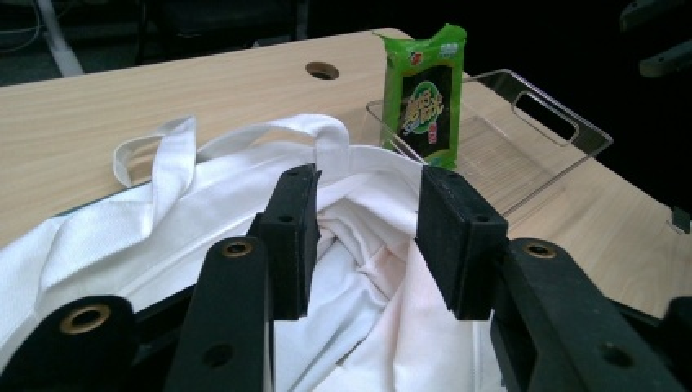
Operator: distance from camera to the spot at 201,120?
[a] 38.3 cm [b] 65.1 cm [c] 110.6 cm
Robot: [a]
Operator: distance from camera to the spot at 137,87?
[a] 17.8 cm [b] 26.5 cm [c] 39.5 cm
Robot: [c]
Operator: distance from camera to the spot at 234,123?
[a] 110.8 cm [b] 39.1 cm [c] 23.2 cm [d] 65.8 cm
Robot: [b]
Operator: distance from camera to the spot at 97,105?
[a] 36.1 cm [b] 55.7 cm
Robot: [a]
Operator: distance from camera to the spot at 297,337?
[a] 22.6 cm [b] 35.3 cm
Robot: [a]
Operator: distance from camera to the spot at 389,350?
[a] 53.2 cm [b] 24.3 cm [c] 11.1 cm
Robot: [b]
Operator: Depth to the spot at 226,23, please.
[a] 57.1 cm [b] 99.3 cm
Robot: [b]
